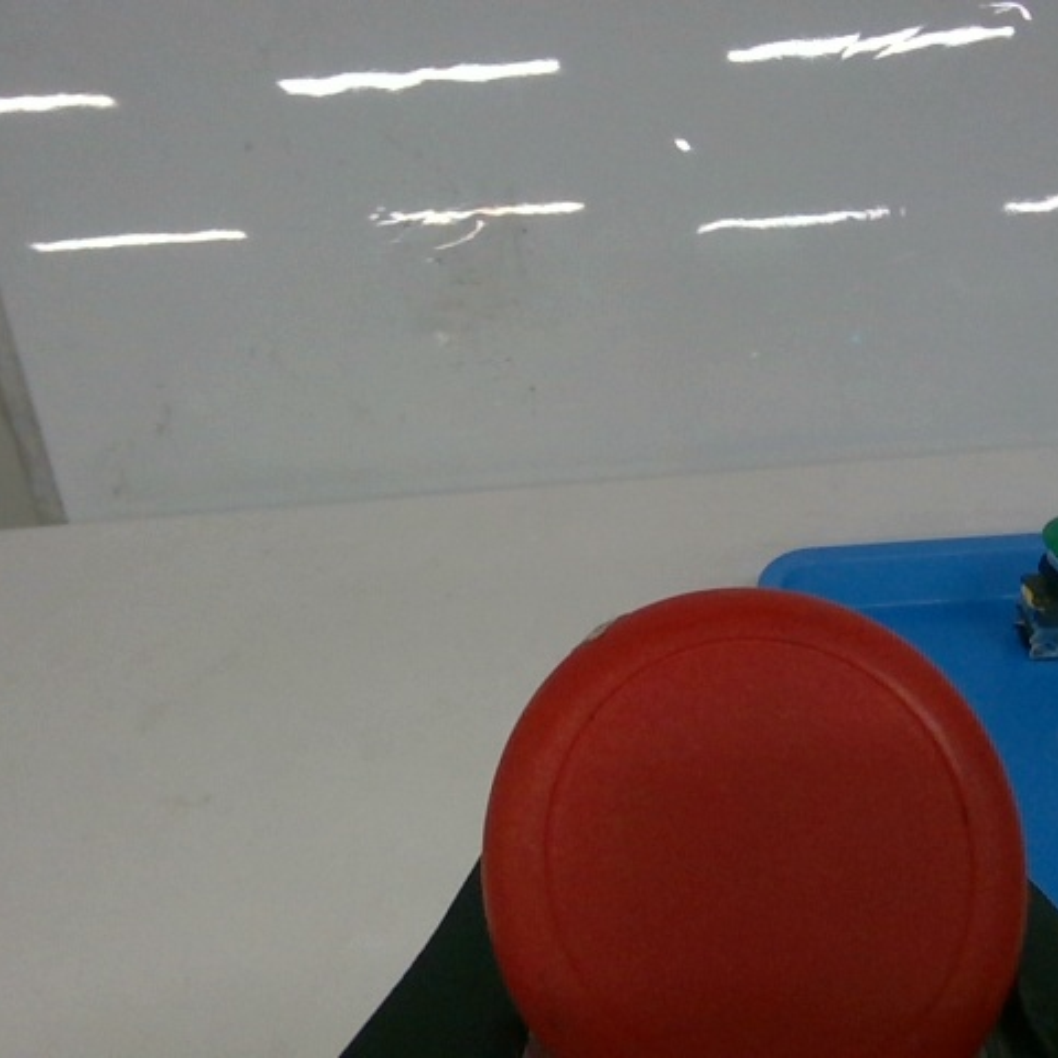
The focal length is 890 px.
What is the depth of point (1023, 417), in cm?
65.6
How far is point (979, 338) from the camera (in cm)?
63.2
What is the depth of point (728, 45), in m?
0.550
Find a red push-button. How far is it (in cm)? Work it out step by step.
Location: (752, 827)
Endpoints: (486, 823), (1019, 823)
Apparent span = 1019 − 486 = 533 px
Real span ≈ 3.9 cm
Depth = focal length × real span / apparent span = 890 × 3.9 / 533 = 6.5 cm
